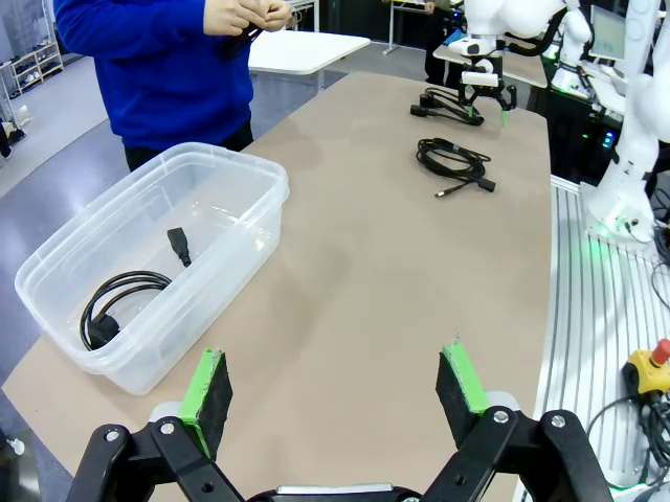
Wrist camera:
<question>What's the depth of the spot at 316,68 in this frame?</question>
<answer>45.0 in</answer>
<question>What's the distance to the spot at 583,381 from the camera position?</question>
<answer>20.6 in</answer>
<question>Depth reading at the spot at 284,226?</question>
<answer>22.1 in</answer>
